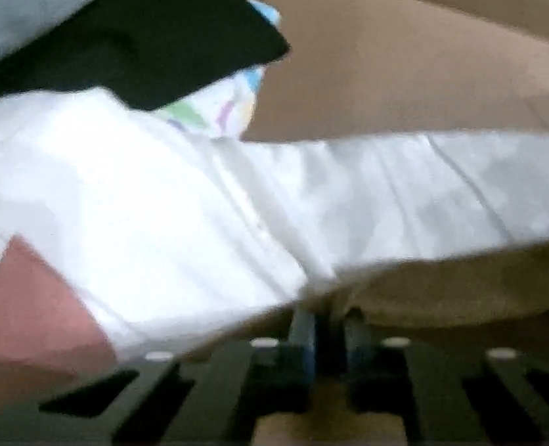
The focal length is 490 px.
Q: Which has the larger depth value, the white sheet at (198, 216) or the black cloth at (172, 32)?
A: The black cloth
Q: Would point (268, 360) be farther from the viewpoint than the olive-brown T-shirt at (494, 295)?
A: No
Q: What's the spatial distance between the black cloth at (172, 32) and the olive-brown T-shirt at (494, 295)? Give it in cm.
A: 17.5 cm
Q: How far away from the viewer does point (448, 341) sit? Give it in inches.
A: 6.2 in
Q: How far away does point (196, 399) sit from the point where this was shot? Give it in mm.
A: 80 mm
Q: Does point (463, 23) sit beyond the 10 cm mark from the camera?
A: Yes
